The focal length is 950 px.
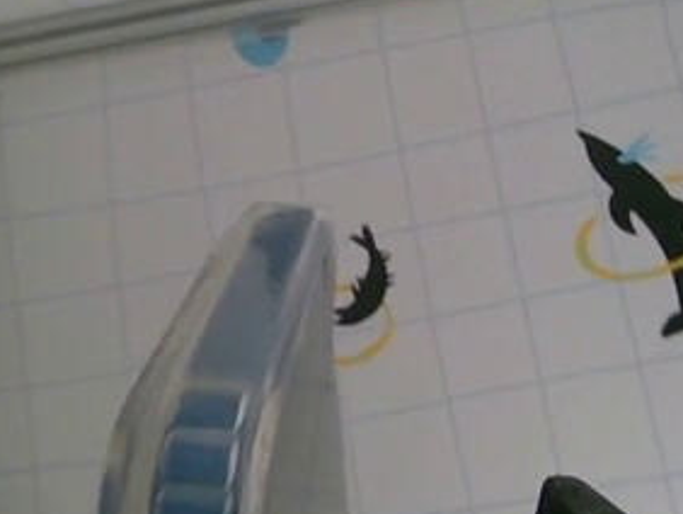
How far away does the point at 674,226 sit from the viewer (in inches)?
31.52

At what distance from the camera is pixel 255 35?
0.833 meters

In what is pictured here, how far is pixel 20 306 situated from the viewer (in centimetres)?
78.8

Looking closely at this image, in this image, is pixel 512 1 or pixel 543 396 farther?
pixel 512 1

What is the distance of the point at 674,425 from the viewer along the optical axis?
2.534 feet

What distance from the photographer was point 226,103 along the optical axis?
32.36 inches

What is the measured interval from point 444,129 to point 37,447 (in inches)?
16.93

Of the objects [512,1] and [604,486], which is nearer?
[604,486]

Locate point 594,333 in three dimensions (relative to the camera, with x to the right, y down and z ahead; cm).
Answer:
(19.9, 6.0, 78.5)

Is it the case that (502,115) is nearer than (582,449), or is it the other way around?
(582,449)

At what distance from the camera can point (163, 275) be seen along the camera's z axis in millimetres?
794

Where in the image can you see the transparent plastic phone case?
[194,444]

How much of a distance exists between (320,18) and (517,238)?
0.256m

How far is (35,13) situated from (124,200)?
0.182 metres

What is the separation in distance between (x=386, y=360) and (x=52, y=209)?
1.025ft

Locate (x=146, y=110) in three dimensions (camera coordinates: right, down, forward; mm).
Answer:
(-173, -129, 821)

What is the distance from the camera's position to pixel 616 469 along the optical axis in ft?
2.514

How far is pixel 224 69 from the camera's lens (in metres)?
0.828
